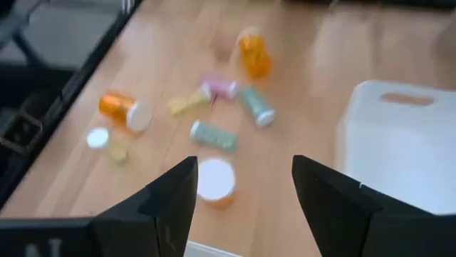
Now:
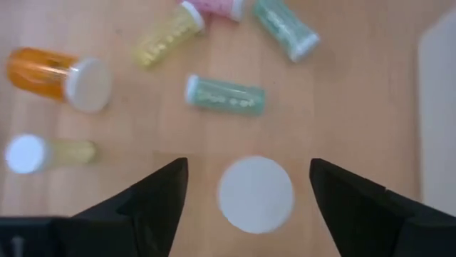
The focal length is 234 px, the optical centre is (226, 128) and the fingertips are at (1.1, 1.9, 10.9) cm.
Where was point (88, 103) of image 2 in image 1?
[134, 126]
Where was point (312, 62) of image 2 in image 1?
[271, 128]
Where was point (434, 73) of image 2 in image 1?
[342, 146]
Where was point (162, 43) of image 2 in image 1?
[185, 104]
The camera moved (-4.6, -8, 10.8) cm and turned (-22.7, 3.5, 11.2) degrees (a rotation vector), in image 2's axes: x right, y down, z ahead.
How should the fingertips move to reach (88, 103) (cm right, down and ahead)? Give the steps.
Same point in image 1: (134, 126)
Lens distortion: small
With the camera's turn undone = (134, 126) rotated by (22.7, -3.5, -11.2) degrees = (102, 49)
Shift in y = 49 - 103 = -54 px
Pixels from centre = 49 - 128 = -79 px
Depth = (focal length * move down - pixels from centre * move ahead) / shift = (234 * (-8) - (-79) * 10.8) / (-54) = (-1872 - (-853.2)) / (-54) = -1018.8 / (-54) = 18.9 cm
Right of the camera: about -11.3 cm
Down from the camera: about -2.0 cm
From the fingertips = (right, down, depth) - fingertips = (-11.3, -2.0, 18.9) - (1.1, 1.9, 10.9) = (-12.4, -3.9, 8.0) cm
Would closing now pinch that exact spot? no
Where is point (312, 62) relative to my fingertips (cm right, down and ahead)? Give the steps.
Same point in image 1: (271, 128)
Lens distortion: small
With the camera's turn undone = (271, 128) rotated by (22.7, -3.5, -11.2) degrees = (249, 23)
Shift in x = 249 - 312 = -63 px
Pixels from centre = 249 - 226 = 23 px
Depth = (focal length * move right - pixels from centre * move ahead) / shift = (234 * (-4.6) - 23 * 10.8) / (-63) = (-1076.4 - 248.4) / (-63) = -1324.8 / (-63) = 21.0 cm
Right of the camera = (x - centre x) * depth / focal length = (312 - 226) * 21.0 / 234 = 7.7 cm
Down from the camera = (y - centre y) * depth / focal length = (62 - 128) * 21.0 / 234 = -5.9 cm
From the fingertips = (right, down, depth) - fingertips = (7.7, -5.9, 21.0) - (1.1, 1.9, 10.9) = (6.6, -7.8, 10.1) cm
Would closing now pinch that exact spot? no
